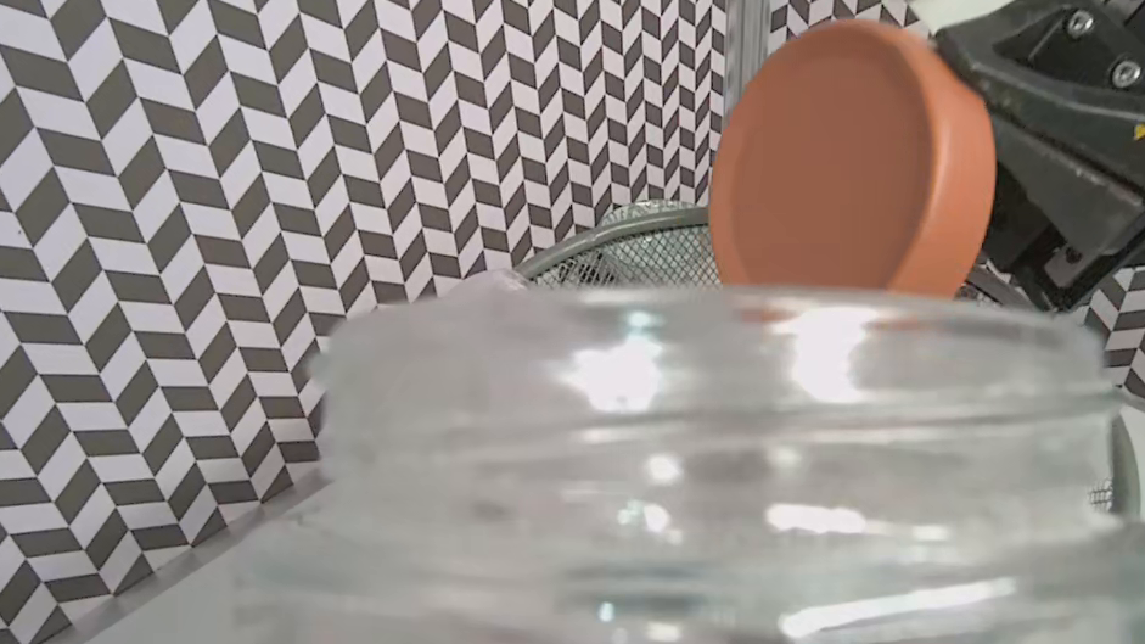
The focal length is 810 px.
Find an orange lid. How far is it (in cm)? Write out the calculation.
Position in the image: (869, 138)
Edge pixels: (719, 147), (994, 164)
Span in pixels = √((994 - 719)² + (164 - 147)²) = 276 px
Real span ≈ 7.2 cm
Depth = focal length × real span / span in pixels = 810 × 7.2 / 276 = 21.1 cm
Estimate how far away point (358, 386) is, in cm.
8.1
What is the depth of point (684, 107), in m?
0.751
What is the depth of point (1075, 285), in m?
0.229
